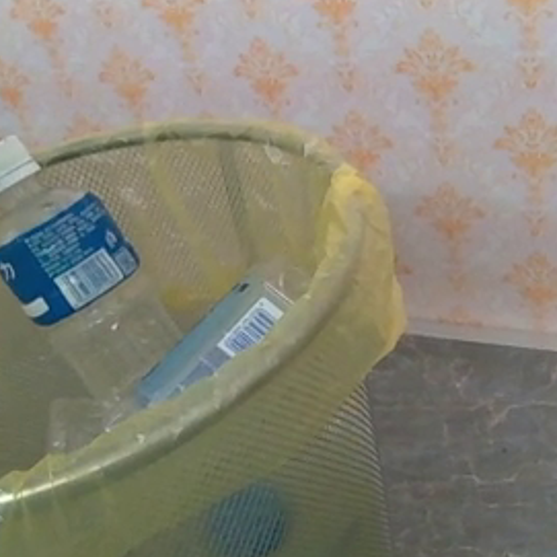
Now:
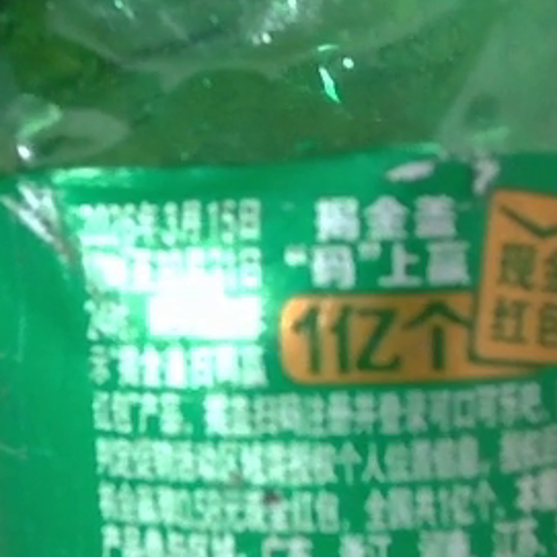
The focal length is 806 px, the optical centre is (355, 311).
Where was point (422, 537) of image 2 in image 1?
out of view
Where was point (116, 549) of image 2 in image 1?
out of view
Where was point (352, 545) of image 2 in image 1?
out of view
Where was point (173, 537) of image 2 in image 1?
out of view
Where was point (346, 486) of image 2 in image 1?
out of view
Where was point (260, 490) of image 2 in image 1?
out of view
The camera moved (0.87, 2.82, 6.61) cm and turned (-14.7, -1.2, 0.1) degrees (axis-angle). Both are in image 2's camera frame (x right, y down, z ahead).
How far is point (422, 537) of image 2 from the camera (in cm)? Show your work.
Match in image 1: out of view, so can't triangulate
Depth by eye ≈ 5.2 cm
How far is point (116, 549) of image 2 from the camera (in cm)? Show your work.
Match in image 1: out of view, so can't triangulate
Depth by eye ≈ 5.3 cm
